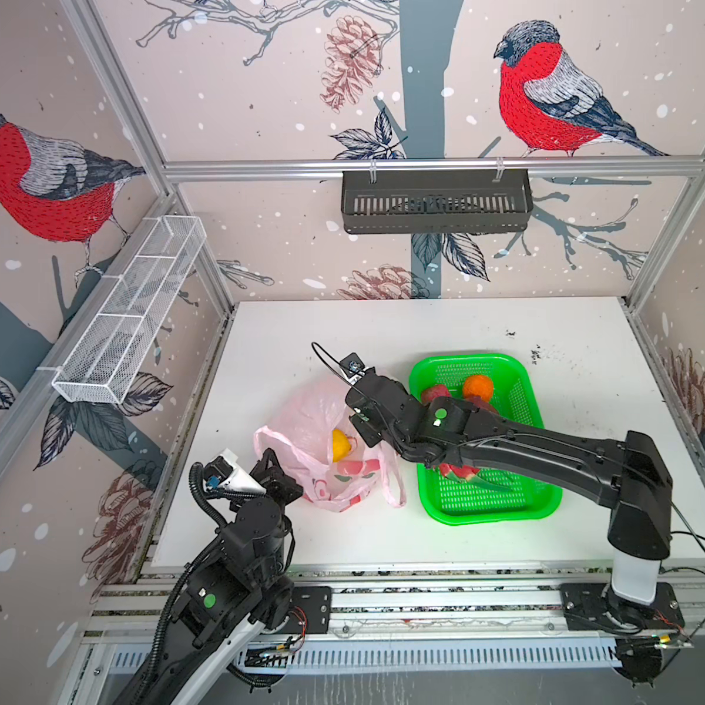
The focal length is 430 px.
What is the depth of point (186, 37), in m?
0.798
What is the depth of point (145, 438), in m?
0.917
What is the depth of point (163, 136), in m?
0.920
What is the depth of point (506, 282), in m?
1.245
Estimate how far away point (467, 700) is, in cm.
66.4
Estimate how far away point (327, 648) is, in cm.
71.2
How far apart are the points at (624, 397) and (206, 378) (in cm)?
107.7
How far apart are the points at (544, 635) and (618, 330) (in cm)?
81.2
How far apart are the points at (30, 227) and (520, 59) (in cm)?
90.3
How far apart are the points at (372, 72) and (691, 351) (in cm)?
95.5
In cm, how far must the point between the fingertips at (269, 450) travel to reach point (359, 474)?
17.7
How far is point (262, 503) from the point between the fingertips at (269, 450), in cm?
19.2
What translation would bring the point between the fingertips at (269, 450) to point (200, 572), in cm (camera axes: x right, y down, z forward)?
-2.9, 11.0, -19.4
